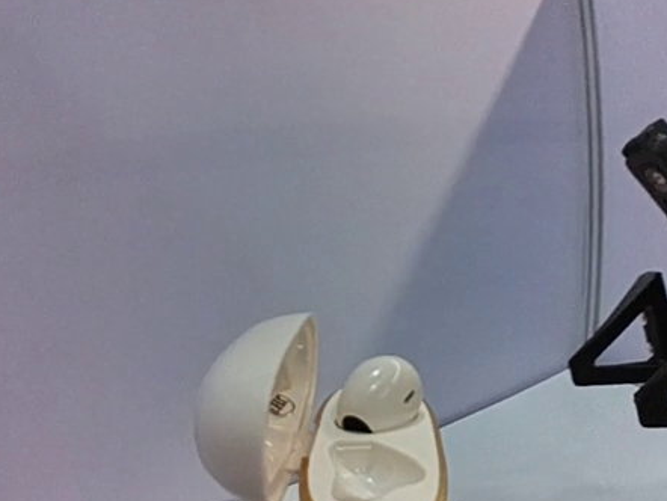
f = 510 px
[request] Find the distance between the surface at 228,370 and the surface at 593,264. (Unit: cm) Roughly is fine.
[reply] Straight line: 106 centimeters.
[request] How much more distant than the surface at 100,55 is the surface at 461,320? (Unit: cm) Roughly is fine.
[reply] It's 31 centimeters farther away.
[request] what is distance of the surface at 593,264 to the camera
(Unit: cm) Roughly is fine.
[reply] I'd estimate 98 centimeters.
